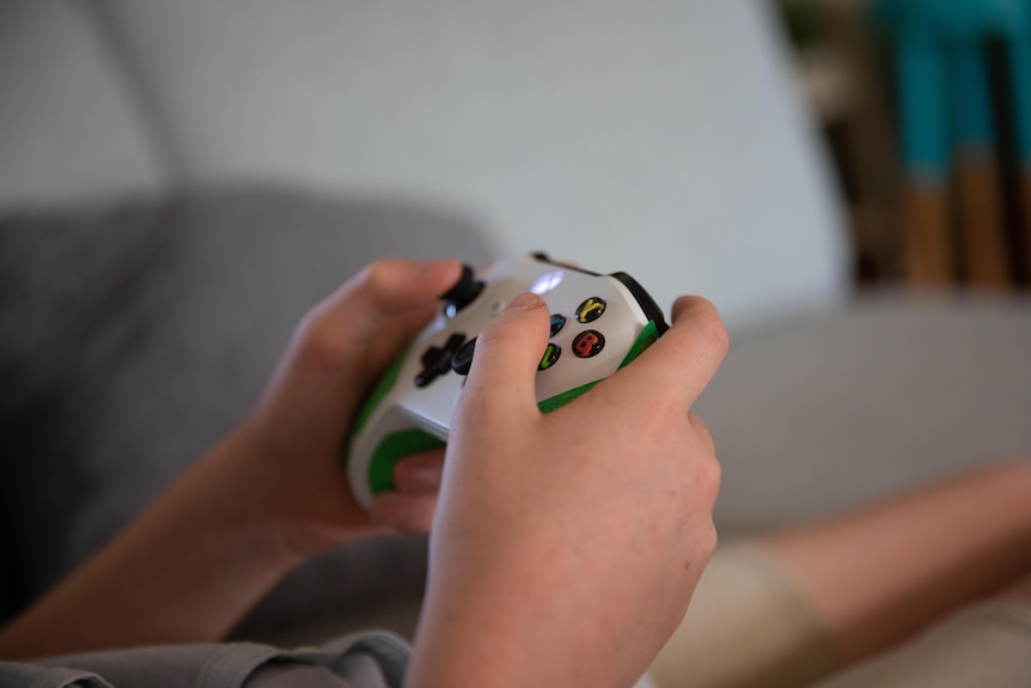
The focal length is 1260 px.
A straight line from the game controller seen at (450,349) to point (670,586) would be 14 centimetres long.
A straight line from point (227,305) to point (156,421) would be 7 centimetres long.
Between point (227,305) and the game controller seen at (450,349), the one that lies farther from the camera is point (227,305).
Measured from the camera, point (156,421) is 61 centimetres away.
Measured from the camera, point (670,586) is 38 centimetres away.
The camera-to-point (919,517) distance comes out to 64 centimetres.
